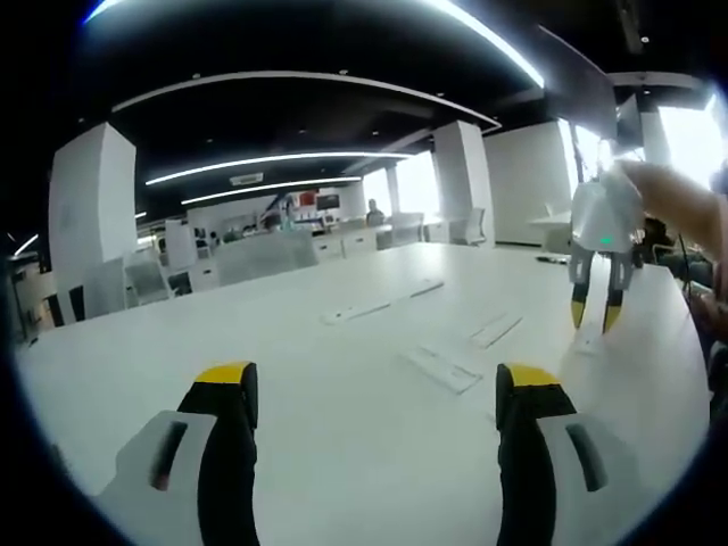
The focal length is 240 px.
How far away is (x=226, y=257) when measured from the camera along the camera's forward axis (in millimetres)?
904

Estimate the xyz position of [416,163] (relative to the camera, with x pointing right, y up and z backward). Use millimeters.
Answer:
(983, 2328, -5002)

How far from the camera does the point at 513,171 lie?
3892mm

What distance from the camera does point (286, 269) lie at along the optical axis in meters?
1.010

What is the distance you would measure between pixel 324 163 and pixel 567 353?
5.512m

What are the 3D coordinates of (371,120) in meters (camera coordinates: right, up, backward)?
(-0.028, 2.456, -3.497)

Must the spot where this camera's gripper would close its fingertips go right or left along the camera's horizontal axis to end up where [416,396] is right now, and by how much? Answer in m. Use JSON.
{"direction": "right", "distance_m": 0.045}

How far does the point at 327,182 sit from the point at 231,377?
5.506 metres

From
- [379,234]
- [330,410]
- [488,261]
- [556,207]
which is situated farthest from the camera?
[556,207]

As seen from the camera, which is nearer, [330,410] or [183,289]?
[330,410]

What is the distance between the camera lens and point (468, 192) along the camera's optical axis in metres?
3.763

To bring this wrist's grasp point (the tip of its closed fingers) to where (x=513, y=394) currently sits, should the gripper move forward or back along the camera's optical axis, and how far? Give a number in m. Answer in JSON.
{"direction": "back", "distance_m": 0.052}

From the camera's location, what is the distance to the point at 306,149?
4.301 m

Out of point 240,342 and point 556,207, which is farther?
point 556,207

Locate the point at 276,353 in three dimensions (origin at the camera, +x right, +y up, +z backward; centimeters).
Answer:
(-14.0, -12.5, -31.5)

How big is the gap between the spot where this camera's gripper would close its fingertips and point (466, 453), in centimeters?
11.4

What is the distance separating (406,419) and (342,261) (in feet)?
2.786

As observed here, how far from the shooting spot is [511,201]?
13.490 feet

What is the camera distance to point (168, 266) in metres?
1.599

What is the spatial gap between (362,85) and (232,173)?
3.452 meters

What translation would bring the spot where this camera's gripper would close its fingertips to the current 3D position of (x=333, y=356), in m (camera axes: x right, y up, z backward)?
(-0.049, -0.067, -0.175)

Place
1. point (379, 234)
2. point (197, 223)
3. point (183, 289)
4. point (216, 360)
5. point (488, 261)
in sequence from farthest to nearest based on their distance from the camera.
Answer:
point (197, 223) → point (379, 234) → point (183, 289) → point (488, 261) → point (216, 360)

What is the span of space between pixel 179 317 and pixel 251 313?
9.99 inches

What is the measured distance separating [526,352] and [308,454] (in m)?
0.256

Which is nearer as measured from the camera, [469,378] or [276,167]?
[469,378]

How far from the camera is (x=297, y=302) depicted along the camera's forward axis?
53.9 centimetres

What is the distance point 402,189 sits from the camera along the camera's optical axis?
5392 millimetres
